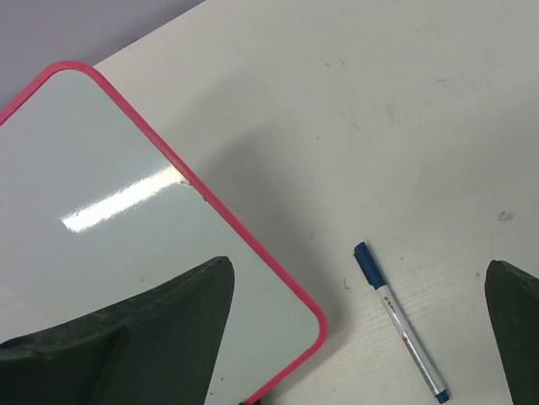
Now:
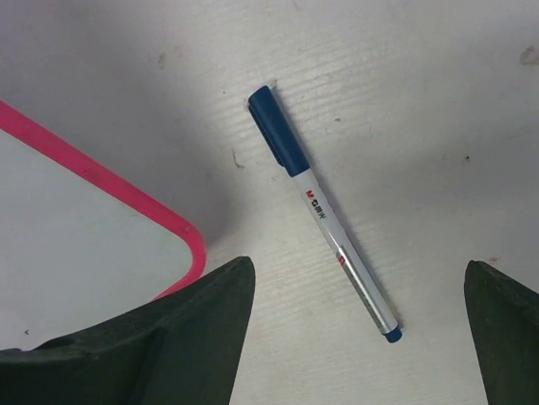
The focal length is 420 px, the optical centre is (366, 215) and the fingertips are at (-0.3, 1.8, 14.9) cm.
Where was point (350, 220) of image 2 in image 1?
[411, 317]
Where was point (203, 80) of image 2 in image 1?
[332, 243]
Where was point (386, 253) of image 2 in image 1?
[435, 338]
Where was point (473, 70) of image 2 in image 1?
[472, 226]
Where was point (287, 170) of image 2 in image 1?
[373, 286]
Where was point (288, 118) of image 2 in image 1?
[374, 258]
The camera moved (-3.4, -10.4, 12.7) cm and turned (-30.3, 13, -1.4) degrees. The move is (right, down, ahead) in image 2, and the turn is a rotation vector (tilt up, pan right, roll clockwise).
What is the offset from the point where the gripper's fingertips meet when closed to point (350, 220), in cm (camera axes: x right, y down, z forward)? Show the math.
Same point in image 1: (411, 317)
Lens distortion: small
With the camera's turn undone = (411, 317) rotated by (30.3, -13, 1.4) degrees = (313, 88)
Disparity in y = 88 - 220 = -132 px
Pixels from centre = 88 - 215 = -127 px
Depth = (focal length × move down - pixels from centre × move ahead) / disparity = (420 × (-10.4) - (-127) × 12.7) / (-132) = (-4368 - (-1612.9)) / (-132) = -2755.1 / (-132) = 20.9 cm
Right of the camera = (x - centre x) × depth / focal length = (350 - 366) × 20.9 / 420 = -0.8 cm
Down from the camera = (y - centre y) × depth / focal length = (220 - 215) × 20.9 / 420 = 0.2 cm
From the fingertips = (right, down, depth) - fingertips = (-0.8, 0.2, 20.9) - (-0.3, 1.8, 14.9) = (-0.5, -1.6, 6.0) cm
Between the fingers? no
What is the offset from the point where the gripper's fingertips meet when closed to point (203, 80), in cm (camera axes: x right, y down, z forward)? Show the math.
Same point in image 1: (332, 243)
Lens distortion: small
With the camera's turn undone = (332, 243) rotated by (30.3, -13, 1.4) degrees = (222, -2)
Disparity in y = -2 - 80 = -82 px
Pixels from centre = -2 - 215 = -217 px
Depth = (focal length × move down - pixels from centre × move ahead) / disparity = (420 × (-10.4) - (-217) × 12.7) / (-82) = (-4368 - (-2755.9)) / (-82) = -1612.1 / (-82) = 19.7 cm
Right of the camera = (x - centre x) × depth / focal length = (203 - 366) × 19.7 / 420 = -7.6 cm
Down from the camera = (y - centre y) × depth / focal length = (80 - 215) × 19.7 / 420 = -6.3 cm
From the fingertips = (right, down, depth) - fingertips = (-7.6, -6.3, 19.7) - (-0.3, 1.8, 14.9) = (-7.3, -8.1, 4.8) cm
Between the fingers? no
